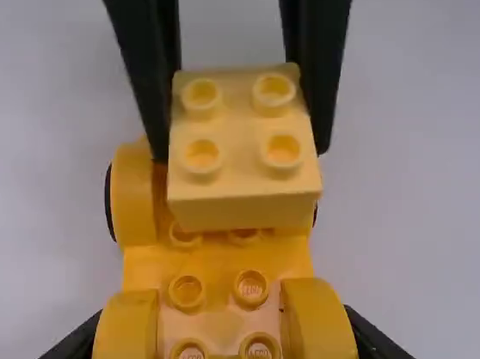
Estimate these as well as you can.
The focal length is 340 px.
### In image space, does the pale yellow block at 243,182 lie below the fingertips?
No.

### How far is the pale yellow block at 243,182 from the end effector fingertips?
I estimate 4.6 centimeters.

